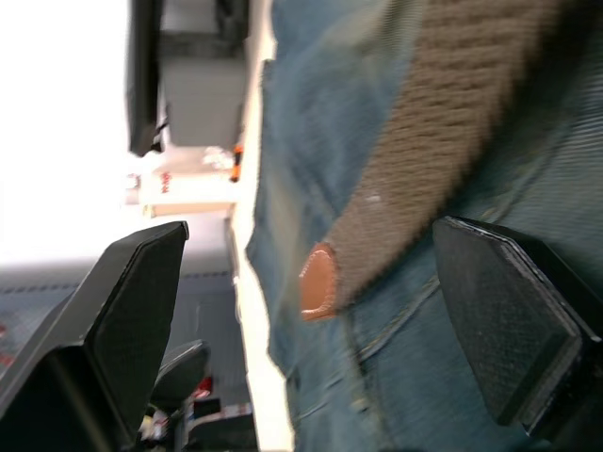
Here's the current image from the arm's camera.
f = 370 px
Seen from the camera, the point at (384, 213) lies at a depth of 11.7cm.
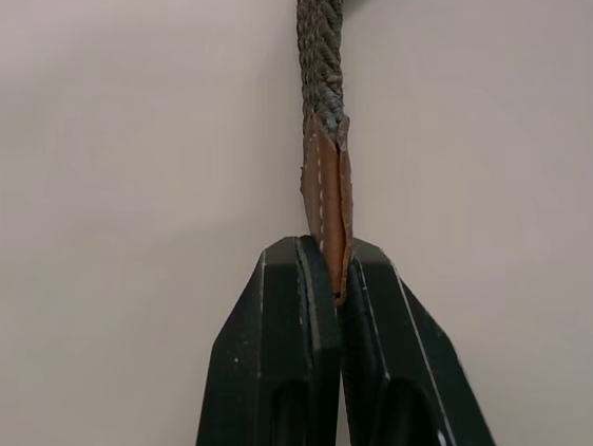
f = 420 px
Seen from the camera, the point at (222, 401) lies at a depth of 5.7cm.
